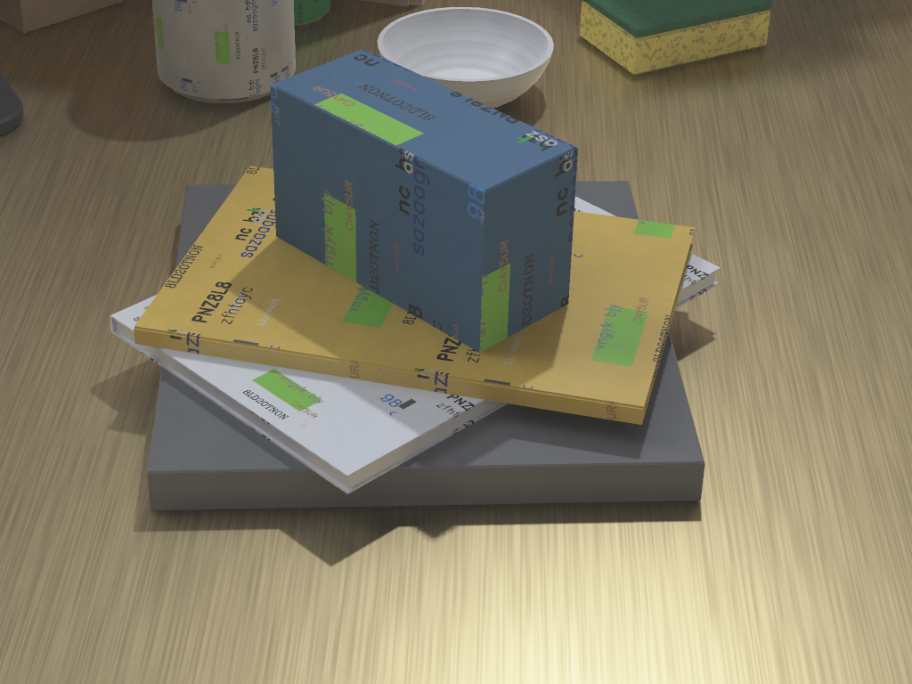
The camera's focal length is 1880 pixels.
estimated depth of the box at column 424, row 196:
83 centimetres
the bowl at column 470, row 51 range from camera:
118 centimetres
the spot at column 875, row 77 behind the spot at column 240, row 213 (depth):
24 centimetres
the box at column 424, row 196 / the bowl at column 470, row 51 distance:
37 centimetres
the spot at column 649, row 636 depth value:
75 centimetres
sensor-to-spot at column 412, row 338 distance:
86 centimetres
the spot at column 496, row 230 camera depth:
82 centimetres
measured depth of the spot at column 529, row 196:
83 centimetres
